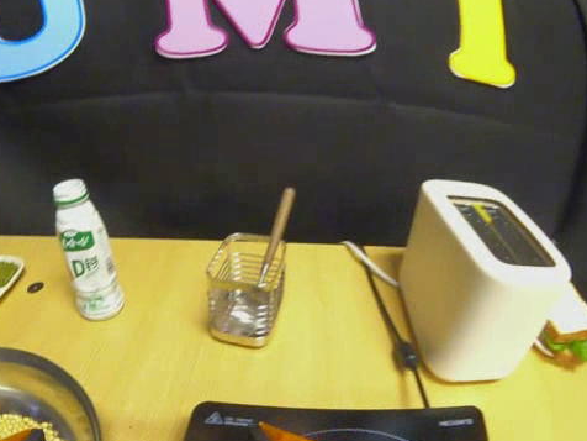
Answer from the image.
How far away does the white toaster located at (484,283) sit from the point where this was shot (centimeters)? Number only.
33.9
how much further is the stick located at (280,225) than the white bottle located at (88,252) from the cam
I need it in centimeters. Number only.
7.2
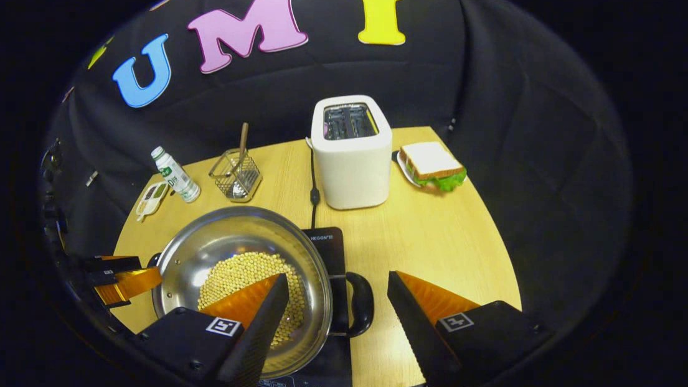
How far away does the white two-slot toaster located at (352,152) sit from the point where this was shot (centimeters)? Number only.
26.4
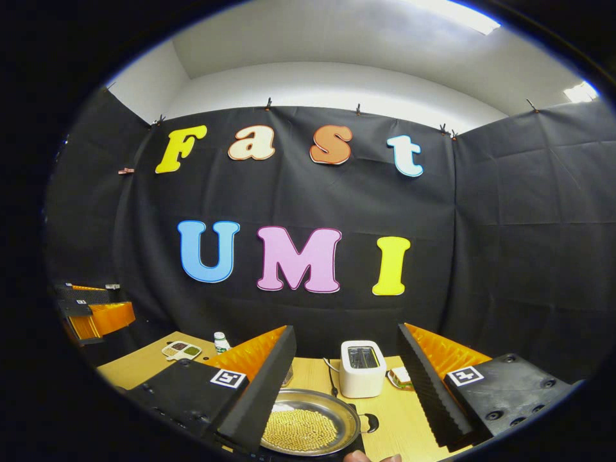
How far away does the white toaster located at (362,367) sit from the point where this was shot (centimeters)? Number only.
42.8
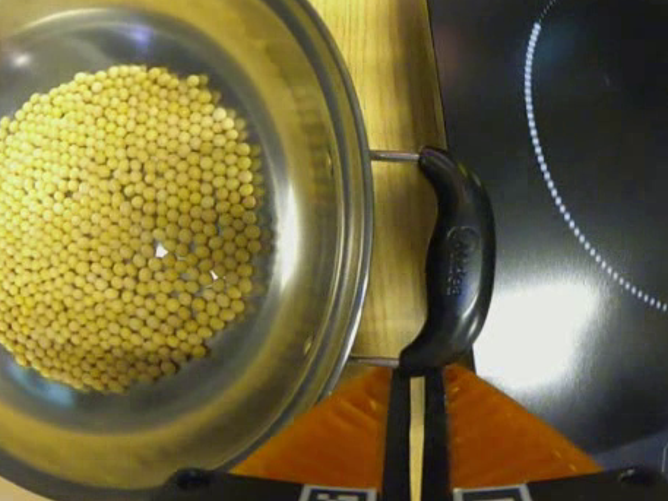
How far away does the spot at (458,471) sit from the point where this was shot (centimeters)? Number only.
8.8
